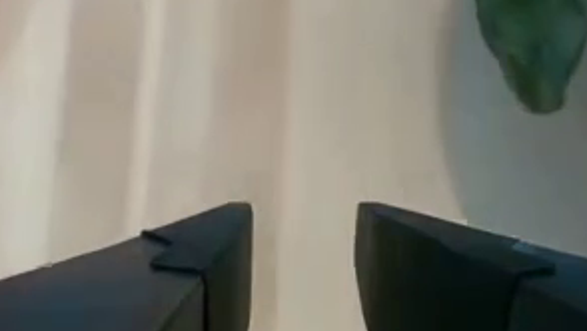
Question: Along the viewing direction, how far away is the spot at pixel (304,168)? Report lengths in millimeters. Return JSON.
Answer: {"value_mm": 411}

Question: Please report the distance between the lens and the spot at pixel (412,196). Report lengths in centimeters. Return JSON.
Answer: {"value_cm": 41.7}

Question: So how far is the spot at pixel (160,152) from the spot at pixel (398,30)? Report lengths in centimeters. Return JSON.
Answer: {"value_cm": 17.5}

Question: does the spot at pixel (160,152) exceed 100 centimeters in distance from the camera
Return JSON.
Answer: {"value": false}

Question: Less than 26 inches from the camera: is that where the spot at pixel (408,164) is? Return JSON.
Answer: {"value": true}

